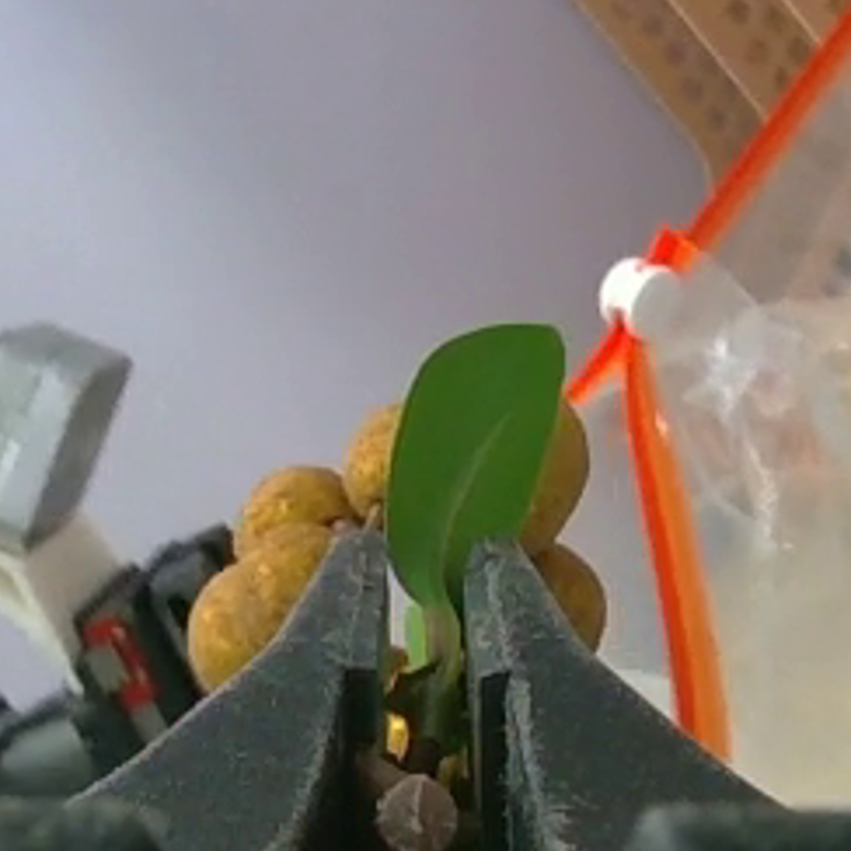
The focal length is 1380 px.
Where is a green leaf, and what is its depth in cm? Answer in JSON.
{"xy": [476, 423], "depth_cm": 15.2}
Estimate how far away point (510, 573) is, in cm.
12.9
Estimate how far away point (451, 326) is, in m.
0.780
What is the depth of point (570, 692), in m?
0.099
